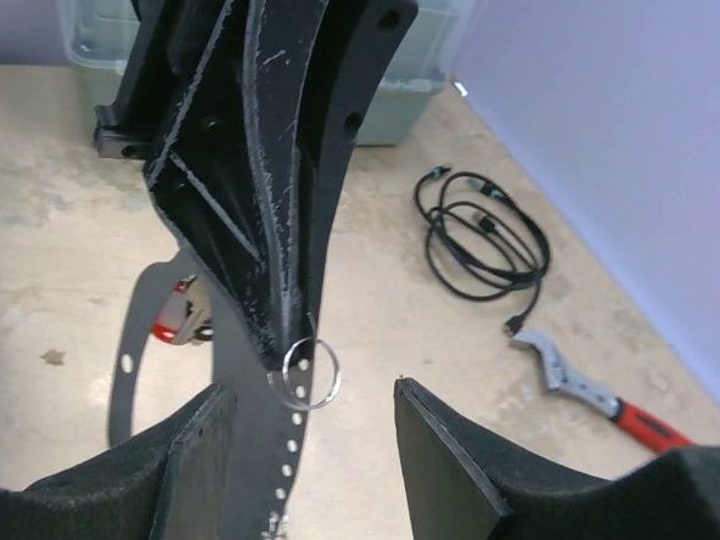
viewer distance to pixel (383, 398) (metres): 0.473
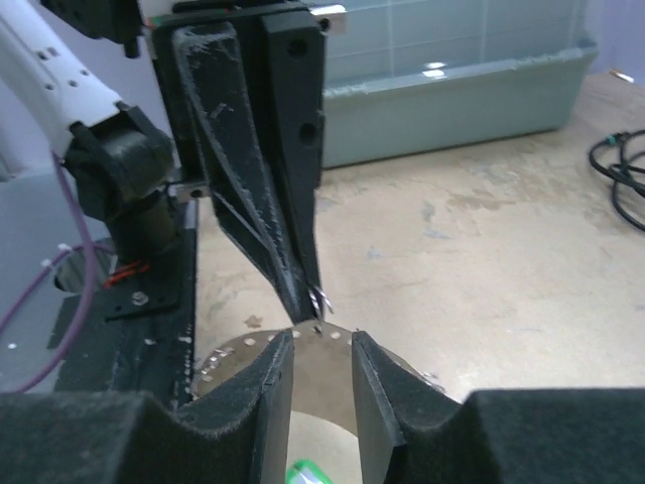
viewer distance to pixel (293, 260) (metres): 0.184
